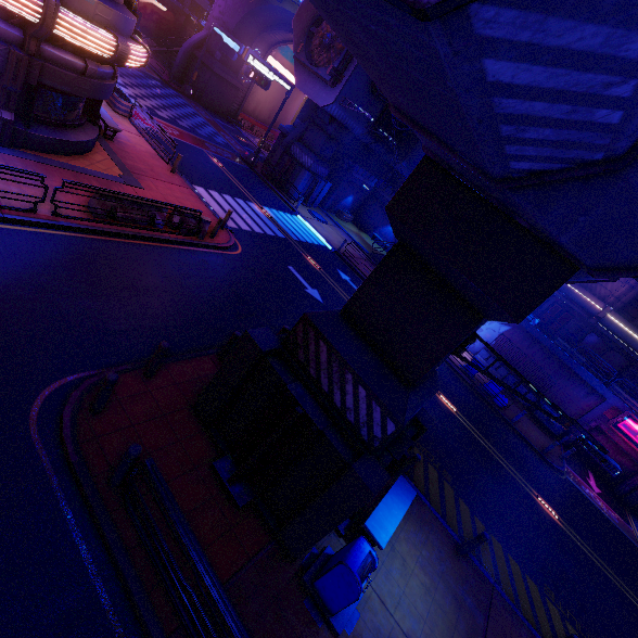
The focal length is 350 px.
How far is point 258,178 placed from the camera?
2970 cm

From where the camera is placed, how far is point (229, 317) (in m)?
12.4

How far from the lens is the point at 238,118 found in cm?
4372

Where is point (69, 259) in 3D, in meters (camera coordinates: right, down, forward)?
(-7.03, -1.69, 9.99)

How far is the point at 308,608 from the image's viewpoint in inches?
263

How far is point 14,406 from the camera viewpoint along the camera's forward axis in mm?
6514

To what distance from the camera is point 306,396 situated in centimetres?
705

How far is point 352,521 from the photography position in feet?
28.1

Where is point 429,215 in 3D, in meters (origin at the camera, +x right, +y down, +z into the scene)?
(1.85, -1.74, 5.75)

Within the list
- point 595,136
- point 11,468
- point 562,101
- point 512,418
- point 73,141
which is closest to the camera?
point 562,101

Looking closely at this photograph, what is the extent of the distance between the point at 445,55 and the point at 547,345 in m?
28.3

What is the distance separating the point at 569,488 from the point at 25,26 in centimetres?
3044

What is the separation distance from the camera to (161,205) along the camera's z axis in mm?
13220

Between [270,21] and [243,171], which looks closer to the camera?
[243,171]

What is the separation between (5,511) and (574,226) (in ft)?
28.9

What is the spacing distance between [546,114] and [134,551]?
304 inches

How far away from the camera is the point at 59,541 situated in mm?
5510

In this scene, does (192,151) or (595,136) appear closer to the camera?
(595,136)

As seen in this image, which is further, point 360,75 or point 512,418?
point 360,75

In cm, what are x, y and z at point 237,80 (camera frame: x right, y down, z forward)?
(-932, -2727, 3958)

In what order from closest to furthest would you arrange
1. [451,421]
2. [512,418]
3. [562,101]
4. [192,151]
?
[562,101], [451,421], [512,418], [192,151]

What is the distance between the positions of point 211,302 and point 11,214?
5808mm

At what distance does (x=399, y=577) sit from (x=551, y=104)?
9761 mm
